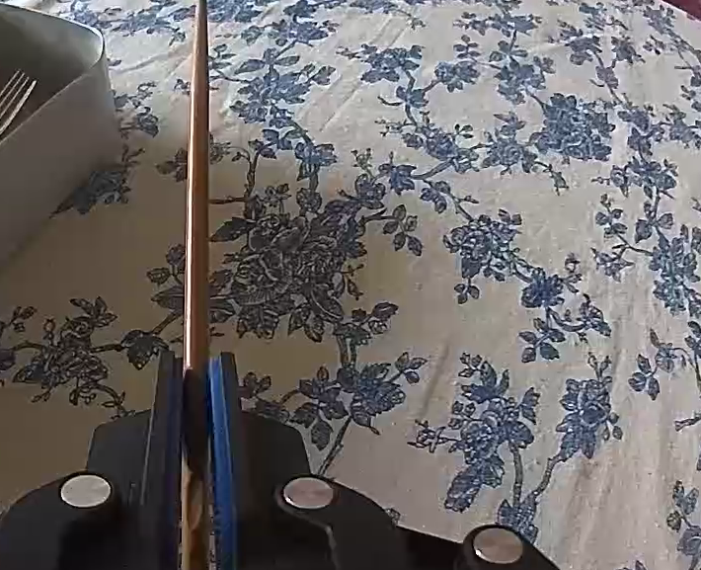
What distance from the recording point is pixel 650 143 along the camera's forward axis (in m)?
0.341

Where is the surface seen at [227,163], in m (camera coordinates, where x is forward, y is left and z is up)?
(0.273, 0.056, 0.056)

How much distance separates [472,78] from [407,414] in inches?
8.56

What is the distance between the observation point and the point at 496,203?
0.936ft

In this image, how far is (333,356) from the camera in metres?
0.224

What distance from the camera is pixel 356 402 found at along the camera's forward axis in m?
0.215

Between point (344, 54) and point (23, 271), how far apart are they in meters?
0.220

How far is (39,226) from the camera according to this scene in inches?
9.15

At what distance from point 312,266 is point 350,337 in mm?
35

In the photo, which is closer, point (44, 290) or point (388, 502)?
point (388, 502)

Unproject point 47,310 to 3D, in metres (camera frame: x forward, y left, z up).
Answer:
(0.212, 0.114, -0.012)

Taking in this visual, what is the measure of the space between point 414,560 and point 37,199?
0.209 metres

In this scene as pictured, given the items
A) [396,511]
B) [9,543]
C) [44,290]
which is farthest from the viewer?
[44,290]

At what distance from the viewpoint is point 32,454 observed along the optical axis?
17.9 cm

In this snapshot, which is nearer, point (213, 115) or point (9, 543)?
point (9, 543)

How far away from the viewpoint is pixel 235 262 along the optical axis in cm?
24.1

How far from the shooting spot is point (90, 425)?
0.190m

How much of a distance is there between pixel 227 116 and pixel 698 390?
263 millimetres

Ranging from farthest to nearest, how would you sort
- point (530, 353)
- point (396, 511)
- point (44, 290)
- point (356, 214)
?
point (356, 214) > point (530, 353) > point (44, 290) > point (396, 511)

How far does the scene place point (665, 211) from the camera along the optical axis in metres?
0.306

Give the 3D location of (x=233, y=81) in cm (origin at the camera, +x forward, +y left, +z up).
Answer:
(31.0, 6.0, 10.9)

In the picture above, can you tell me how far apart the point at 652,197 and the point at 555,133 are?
67mm

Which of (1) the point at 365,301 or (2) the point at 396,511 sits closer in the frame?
(2) the point at 396,511
